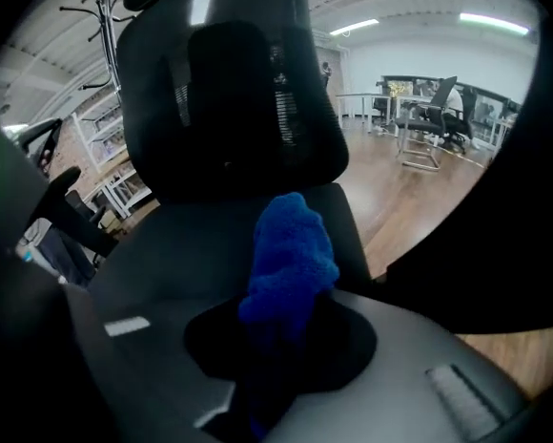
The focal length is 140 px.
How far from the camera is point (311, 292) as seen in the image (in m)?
0.082

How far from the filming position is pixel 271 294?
0.080 meters

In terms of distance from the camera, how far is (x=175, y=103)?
17.7cm

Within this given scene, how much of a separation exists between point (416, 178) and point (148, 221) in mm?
1839

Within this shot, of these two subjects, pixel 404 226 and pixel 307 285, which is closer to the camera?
pixel 307 285

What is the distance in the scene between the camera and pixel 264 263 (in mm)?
97

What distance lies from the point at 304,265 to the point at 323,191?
0.176 metres

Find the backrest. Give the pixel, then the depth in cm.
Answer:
(235, 94), 16.4 cm

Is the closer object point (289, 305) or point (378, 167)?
point (289, 305)

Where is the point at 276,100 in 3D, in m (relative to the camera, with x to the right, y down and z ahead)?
(-0.001, -0.168, 0.164)

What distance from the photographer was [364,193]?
3.341ft

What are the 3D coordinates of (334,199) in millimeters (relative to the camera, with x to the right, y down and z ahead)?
(89, -34, 210)

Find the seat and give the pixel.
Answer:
(187,246)

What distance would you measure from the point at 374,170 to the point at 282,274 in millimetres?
1607

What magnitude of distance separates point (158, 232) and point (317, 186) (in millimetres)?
331

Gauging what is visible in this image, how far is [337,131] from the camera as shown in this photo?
0.591 ft

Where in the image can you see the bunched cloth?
[286,257]

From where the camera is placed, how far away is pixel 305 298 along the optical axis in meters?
0.081

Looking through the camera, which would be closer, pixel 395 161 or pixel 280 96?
pixel 280 96

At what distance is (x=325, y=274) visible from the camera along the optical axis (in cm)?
8.7
